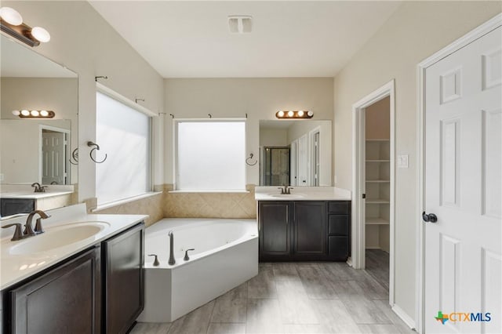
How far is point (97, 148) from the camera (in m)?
2.055
